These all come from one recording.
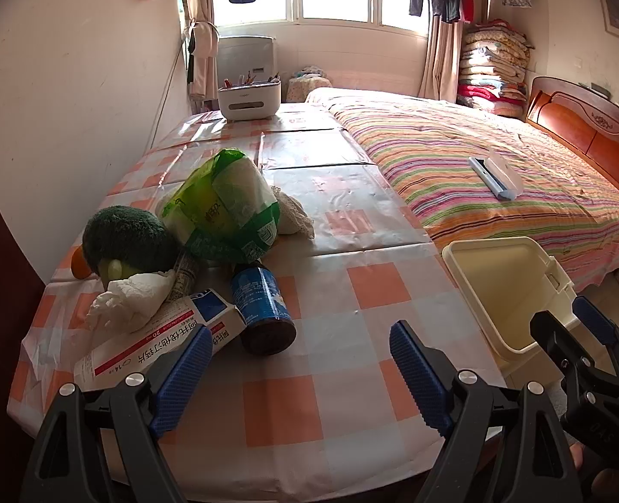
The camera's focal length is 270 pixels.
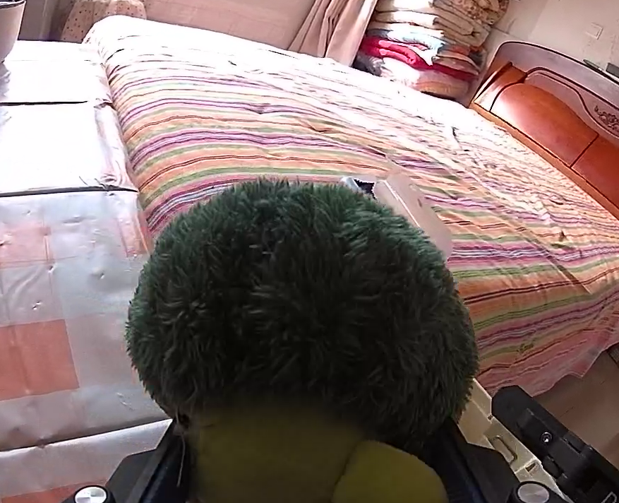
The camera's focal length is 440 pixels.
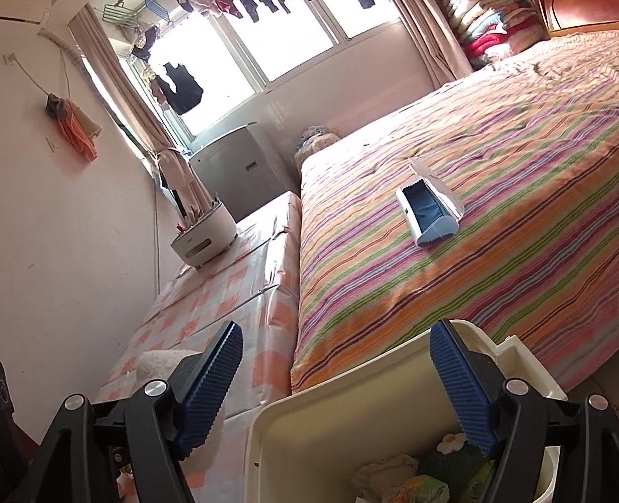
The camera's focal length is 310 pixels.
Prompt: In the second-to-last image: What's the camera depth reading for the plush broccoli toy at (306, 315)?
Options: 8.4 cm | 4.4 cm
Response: 8.4 cm

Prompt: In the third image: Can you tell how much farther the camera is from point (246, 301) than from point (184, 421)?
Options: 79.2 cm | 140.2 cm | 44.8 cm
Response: 44.8 cm

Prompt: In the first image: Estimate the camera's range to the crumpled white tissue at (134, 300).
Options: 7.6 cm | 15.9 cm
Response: 15.9 cm

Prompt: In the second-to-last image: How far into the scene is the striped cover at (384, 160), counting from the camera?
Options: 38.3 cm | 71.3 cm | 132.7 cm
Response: 71.3 cm

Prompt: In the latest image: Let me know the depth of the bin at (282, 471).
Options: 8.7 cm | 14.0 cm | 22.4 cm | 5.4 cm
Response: 22.4 cm

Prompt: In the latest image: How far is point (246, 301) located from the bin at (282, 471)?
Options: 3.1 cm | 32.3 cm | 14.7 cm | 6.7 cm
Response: 32.3 cm

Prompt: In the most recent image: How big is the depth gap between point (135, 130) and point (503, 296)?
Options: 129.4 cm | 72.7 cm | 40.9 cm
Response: 129.4 cm

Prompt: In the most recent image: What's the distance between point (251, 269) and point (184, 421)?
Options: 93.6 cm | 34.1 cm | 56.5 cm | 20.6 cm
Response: 56.5 cm

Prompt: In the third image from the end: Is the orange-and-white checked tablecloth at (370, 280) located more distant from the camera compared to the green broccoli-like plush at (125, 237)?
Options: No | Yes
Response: Yes

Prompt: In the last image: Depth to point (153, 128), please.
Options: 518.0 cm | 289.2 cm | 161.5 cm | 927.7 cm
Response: 161.5 cm

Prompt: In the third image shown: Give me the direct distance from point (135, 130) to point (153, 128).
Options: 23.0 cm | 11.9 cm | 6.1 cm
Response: 11.9 cm

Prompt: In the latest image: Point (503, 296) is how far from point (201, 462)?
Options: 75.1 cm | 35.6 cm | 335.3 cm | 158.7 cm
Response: 35.6 cm

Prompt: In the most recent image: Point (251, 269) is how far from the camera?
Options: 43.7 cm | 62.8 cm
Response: 62.8 cm

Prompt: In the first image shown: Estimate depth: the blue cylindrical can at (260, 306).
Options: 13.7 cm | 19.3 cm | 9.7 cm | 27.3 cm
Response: 19.3 cm

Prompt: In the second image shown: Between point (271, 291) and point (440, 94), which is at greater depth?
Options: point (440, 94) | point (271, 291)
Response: point (440, 94)

